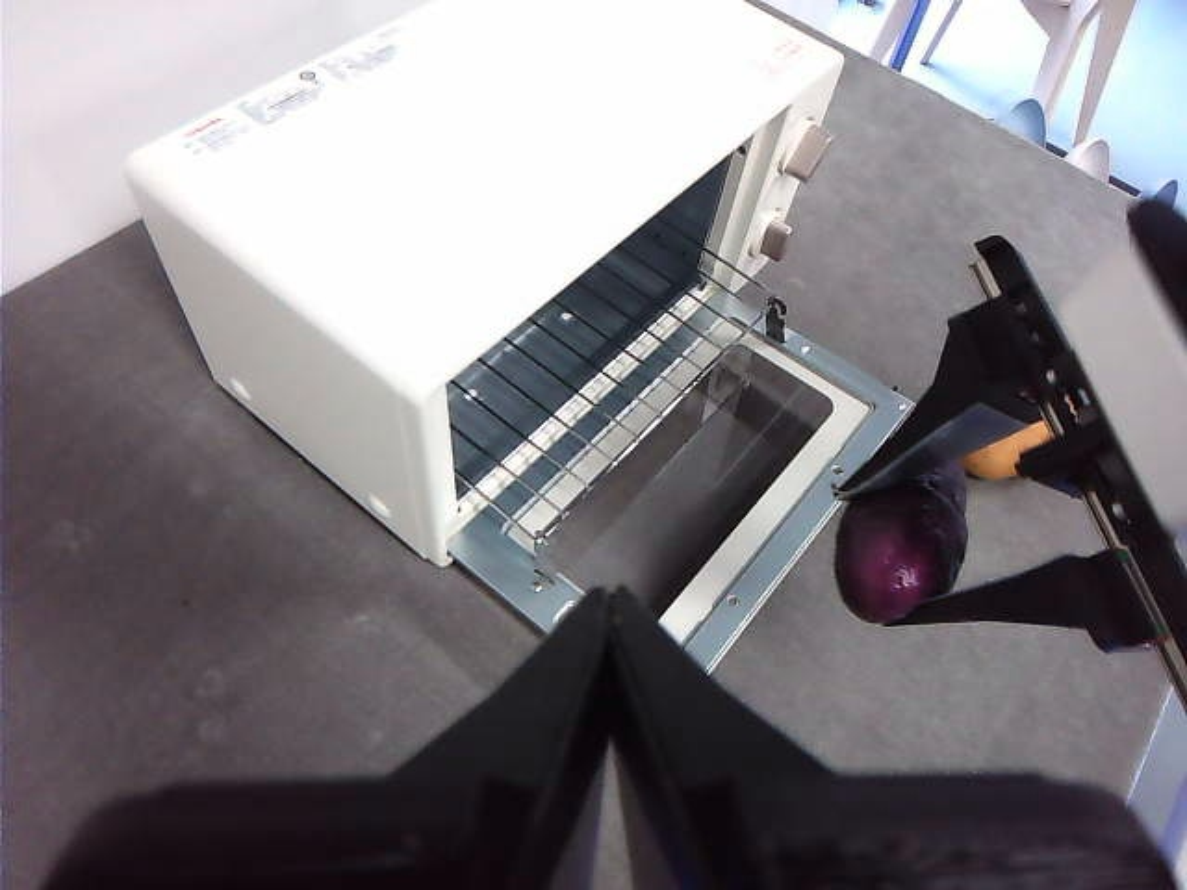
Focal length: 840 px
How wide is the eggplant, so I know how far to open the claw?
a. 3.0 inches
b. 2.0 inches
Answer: b
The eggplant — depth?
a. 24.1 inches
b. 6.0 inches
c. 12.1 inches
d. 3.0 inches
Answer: c
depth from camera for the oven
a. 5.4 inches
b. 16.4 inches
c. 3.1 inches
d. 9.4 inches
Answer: b
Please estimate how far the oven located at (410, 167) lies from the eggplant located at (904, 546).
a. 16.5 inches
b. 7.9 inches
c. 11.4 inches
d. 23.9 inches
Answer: c
